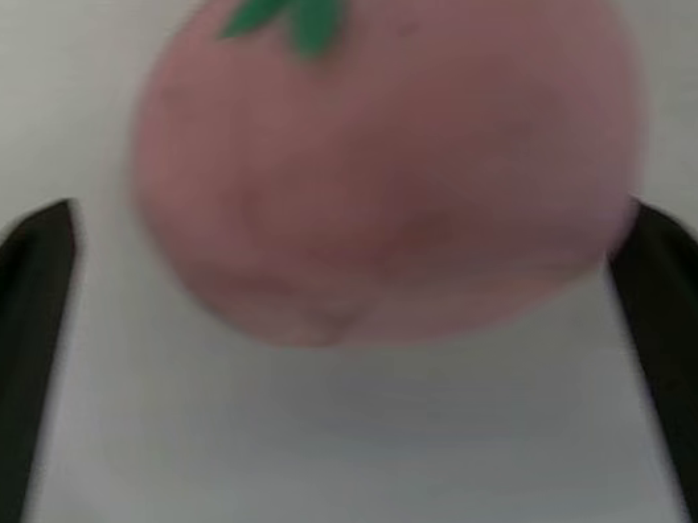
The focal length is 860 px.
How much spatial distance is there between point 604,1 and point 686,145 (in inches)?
1.44

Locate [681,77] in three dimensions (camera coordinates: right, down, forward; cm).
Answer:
(6.7, -3.8, 18.2)

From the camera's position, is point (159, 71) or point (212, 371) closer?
point (159, 71)

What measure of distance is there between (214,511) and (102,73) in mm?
114

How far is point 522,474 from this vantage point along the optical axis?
0.217m

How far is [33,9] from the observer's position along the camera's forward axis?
17.0 centimetres

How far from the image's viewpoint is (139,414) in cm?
20.7

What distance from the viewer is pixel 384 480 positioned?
21.6 centimetres

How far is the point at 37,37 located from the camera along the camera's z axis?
17.3cm

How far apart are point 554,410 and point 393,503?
47mm

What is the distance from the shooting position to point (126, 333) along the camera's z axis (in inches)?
7.80

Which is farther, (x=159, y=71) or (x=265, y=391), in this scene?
(x=265, y=391)

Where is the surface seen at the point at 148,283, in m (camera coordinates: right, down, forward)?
(-0.046, 0.005, 0.194)

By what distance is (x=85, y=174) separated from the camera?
18.4cm

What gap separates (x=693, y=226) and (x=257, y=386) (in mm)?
104

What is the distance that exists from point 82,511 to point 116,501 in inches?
0.39

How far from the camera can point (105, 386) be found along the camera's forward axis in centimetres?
20.3

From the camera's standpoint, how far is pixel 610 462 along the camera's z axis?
0.709 ft

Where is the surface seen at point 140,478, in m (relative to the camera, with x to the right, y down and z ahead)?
(-0.053, 0.055, 0.213)
